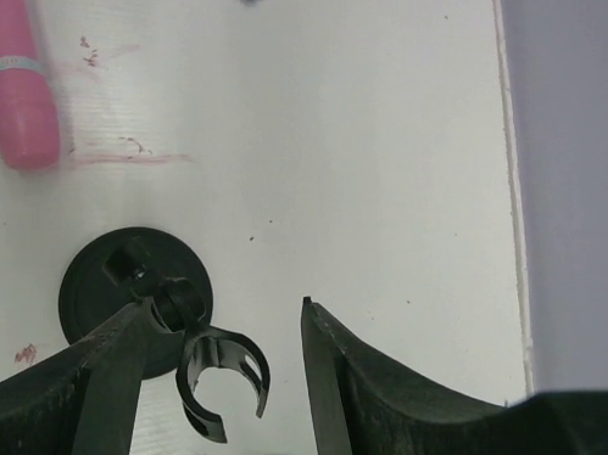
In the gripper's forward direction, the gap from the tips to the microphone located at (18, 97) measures 0.20 meters.
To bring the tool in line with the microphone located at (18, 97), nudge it left.
